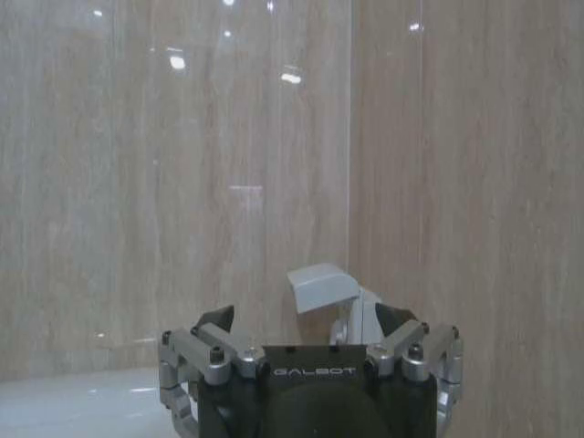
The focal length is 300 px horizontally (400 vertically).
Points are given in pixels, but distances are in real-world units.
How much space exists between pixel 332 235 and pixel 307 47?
0.269 m

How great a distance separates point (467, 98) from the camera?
0.284 m

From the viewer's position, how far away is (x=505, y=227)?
0.795 ft

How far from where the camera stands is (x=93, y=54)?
475 millimetres

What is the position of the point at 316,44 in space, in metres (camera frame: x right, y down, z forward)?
(0.039, -0.260, 0.560)

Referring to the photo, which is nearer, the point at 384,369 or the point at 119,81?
the point at 384,369

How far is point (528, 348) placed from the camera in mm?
222

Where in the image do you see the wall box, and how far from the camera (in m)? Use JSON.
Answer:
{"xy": [321, 287], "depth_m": 0.472}

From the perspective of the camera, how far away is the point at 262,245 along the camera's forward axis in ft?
1.685

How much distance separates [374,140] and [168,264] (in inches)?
14.34

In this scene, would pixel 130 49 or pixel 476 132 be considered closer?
pixel 476 132

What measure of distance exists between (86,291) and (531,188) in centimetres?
57.6

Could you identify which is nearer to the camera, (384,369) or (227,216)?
(384,369)

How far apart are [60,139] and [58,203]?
7.7cm

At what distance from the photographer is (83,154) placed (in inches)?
18.20

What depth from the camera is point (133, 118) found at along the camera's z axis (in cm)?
48.3

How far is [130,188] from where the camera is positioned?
0.474m

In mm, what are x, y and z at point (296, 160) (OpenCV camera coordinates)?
(1, -91, 537)
